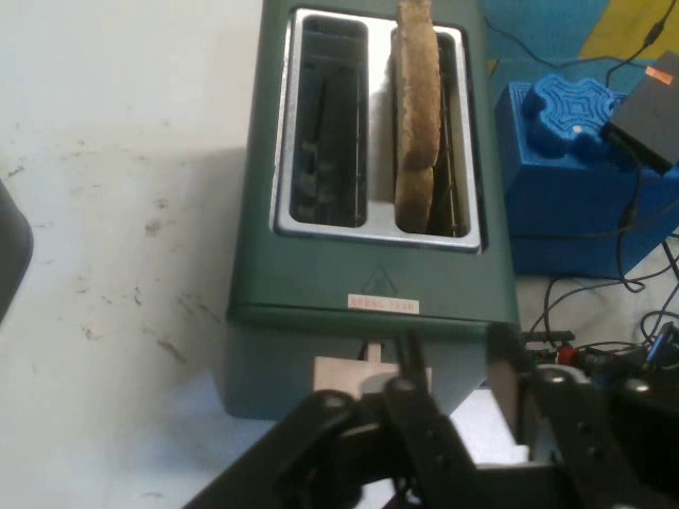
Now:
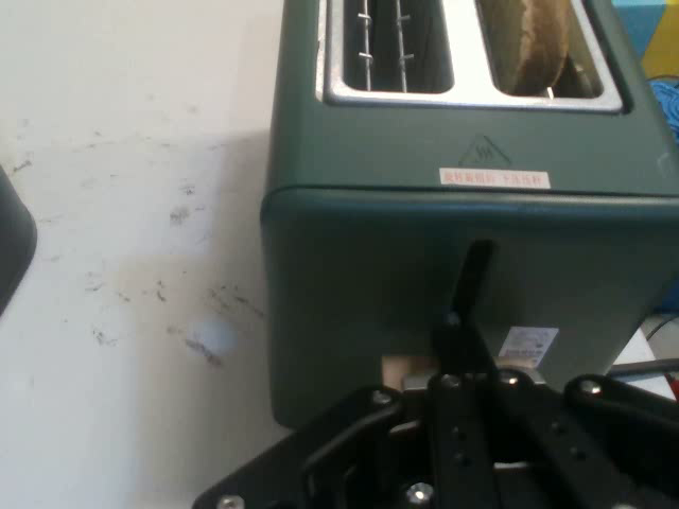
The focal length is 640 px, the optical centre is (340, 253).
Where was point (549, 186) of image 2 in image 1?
[418, 312]
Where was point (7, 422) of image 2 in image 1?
[17, 402]
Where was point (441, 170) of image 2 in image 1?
[349, 295]
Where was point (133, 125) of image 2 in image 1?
[113, 135]
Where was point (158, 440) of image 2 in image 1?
[135, 421]
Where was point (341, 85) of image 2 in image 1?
[287, 216]
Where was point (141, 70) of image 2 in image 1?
[120, 77]
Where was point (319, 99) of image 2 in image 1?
[271, 228]
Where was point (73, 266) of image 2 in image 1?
[64, 270]
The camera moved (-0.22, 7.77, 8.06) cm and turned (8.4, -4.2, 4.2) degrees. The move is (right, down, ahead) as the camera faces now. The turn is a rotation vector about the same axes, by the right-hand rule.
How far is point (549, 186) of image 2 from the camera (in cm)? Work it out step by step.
Same point in image 1: (418, 312)
Lens distortion: small
With the camera's turn undone = (418, 312) rotated by (-8.4, 4.2, -4.2) degrees = (476, 402)
Shift in y = 402 - 186 = 216 px
Pixels from centre = 402 - 253 = 149 px
Depth = (focal length * move down - pixels from centre * move ahead) / shift = (640 * 7.77 - 149 * 8.06) / 216 = (4972.8 - 1200.94) / 216 = 3771.86 / 216 = 17.5 cm
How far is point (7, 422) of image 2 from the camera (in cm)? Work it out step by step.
Same point in image 1: (17, 402)
Lens distortion: small
With the camera's turn undone = (17, 402) rotated by (-8.4, 4.2, -4.2) degrees = (75, 521)
Shift in y = 521 - 422 = 99 px
Pixels from centre = 521 - 253 = 268 px
Depth = (focal length * move down - pixels from centre * move ahead) / shift = (640 * 7.77 - 268 * 8.06) / 99 = (4972.8 - 2160.08) / 99 = 2812.72 / 99 = 28.4 cm
